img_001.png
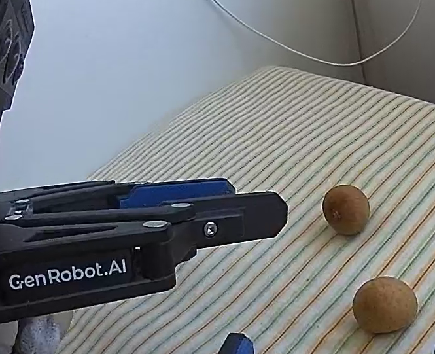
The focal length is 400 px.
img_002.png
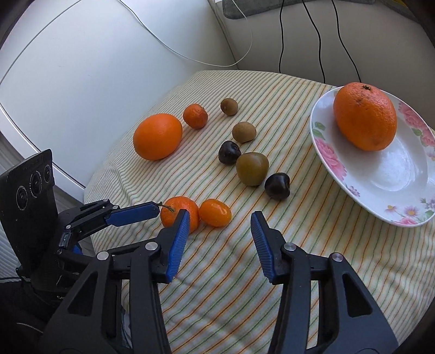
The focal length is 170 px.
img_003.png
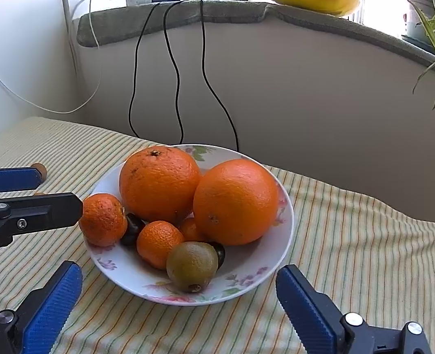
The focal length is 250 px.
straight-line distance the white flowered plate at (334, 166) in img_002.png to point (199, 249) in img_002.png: 5.3 inches
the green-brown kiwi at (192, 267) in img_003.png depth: 5.7 inches
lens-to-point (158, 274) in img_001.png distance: 4.4 inches
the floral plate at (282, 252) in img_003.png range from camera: 6.8 inches
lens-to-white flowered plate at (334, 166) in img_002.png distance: 4.3 inches
